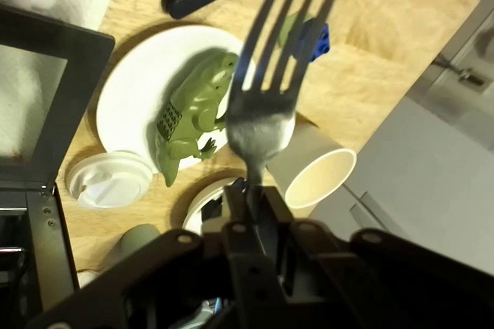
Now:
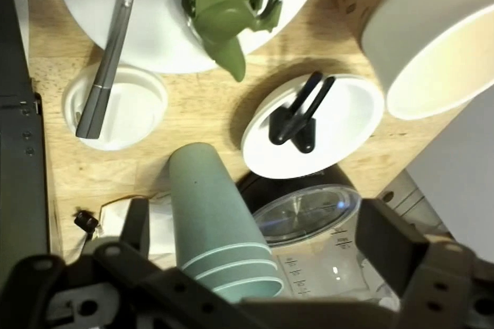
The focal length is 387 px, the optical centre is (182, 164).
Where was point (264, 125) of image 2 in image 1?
[198, 212]
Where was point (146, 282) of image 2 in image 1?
on the gripper
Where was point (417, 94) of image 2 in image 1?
[298, 194]
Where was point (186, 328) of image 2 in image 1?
on the gripper
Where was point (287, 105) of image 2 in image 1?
[215, 198]
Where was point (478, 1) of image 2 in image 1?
[326, 149]
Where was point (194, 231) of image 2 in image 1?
hidden
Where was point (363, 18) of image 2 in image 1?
hidden
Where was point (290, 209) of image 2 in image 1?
hidden
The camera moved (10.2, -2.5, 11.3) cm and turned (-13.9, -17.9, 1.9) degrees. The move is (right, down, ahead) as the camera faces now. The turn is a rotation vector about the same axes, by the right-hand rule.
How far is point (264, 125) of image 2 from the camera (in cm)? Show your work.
In image 1: (198, 212)
Lens distortion: small
Without the rotation = (198, 212) rotated by (13.9, 17.9, -1.9) degrees = (326, 114)
Disparity in x = 326 - 264 = 62 px
Pixels from centre = 326 - 182 = 144 px
Depth = (focal length · move right - pixels from centre · move ahead) / disparity = (387 · 10.2 - 144 · 11.3) / 62 = (3947.4 - 1627.2) / 62 = 2320.2 / 62 = 37.4 cm
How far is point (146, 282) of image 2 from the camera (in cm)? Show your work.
In image 1: it moves with the camera, so can't triangulate
Depth ≈ 9.3 cm
